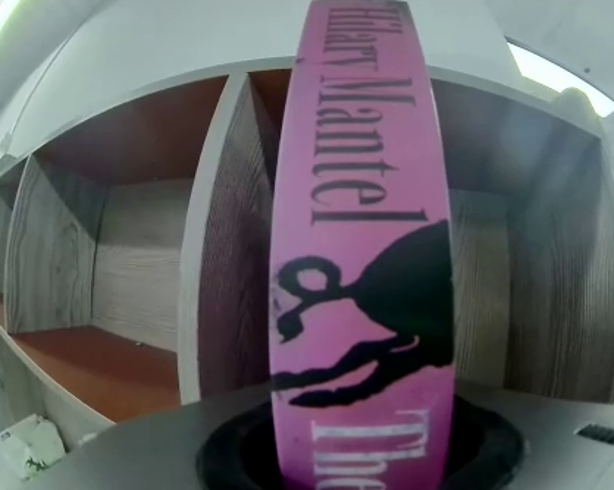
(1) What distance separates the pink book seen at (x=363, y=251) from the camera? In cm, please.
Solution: 5.8
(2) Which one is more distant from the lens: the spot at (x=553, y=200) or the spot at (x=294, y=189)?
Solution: spot at (x=553, y=200)
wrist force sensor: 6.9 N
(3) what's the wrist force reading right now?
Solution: 6.9 N
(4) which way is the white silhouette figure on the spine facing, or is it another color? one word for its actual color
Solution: Black
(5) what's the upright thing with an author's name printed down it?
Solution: It's a book by Hilary Mantel, seen spine-on.
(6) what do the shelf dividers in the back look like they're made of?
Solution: Wood-grain board or laminate
